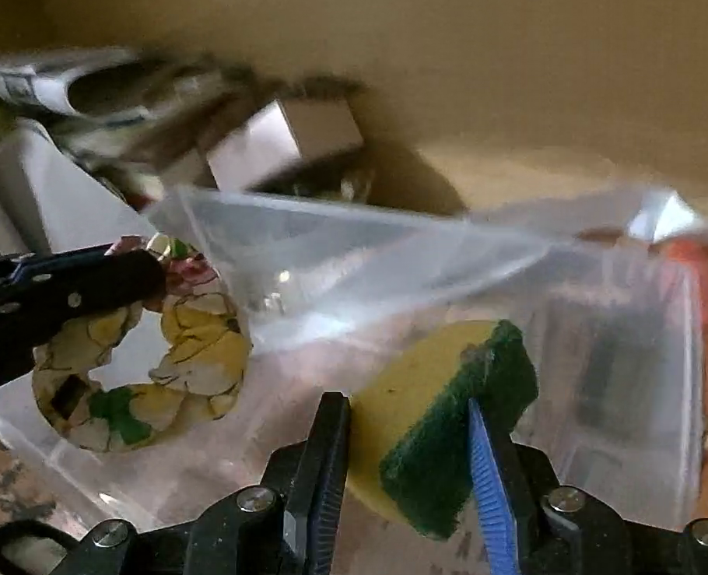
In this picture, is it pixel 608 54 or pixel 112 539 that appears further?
pixel 608 54

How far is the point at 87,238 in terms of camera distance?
0.918 ft

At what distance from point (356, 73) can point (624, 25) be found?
0.16 meters

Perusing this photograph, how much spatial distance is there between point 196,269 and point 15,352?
3.07 inches

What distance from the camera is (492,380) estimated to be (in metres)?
0.12

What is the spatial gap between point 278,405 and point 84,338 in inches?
4.09

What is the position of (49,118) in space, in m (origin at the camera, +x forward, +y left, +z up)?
(0.262, 0.208, 0.112)

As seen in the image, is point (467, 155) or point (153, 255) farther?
point (467, 155)

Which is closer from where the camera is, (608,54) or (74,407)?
(74,407)

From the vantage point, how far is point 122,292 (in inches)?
6.12

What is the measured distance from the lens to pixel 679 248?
0.24 meters

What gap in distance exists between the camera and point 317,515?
76 mm

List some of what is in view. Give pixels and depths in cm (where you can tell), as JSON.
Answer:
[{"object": "floral scrunchie", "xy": [144, 369]}, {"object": "yellow-green sponge", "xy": [446, 408], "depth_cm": 11.4}]

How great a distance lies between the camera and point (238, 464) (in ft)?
0.66

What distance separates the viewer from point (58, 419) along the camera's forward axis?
14.2 cm

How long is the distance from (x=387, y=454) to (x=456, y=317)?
14.2cm

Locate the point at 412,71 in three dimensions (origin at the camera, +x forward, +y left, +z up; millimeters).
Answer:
(265, -33, 129)

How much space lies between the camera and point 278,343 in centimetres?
25.4
